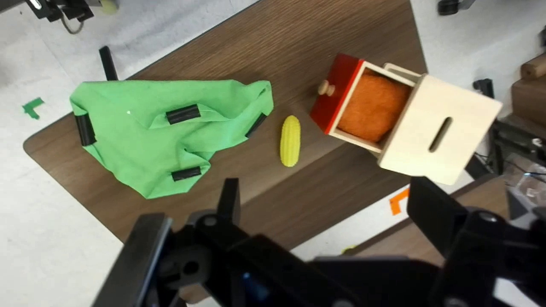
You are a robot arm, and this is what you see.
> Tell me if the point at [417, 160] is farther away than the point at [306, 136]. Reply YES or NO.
NO
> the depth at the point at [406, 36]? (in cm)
49.8 centimeters
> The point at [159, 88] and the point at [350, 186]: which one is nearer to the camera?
the point at [159, 88]
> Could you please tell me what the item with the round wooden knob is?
A small drawer
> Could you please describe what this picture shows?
A camera on a gripper looks down at a brown wood-grain surface holding a green cloth with black strips on it, a small yellow object shaped like a corn cob, and a small wooden box with an open red-fronted drawer.
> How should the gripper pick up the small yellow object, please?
Gently, across its narrow sides
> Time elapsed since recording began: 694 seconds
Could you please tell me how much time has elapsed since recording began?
694 seconds have elapsed since recording began.
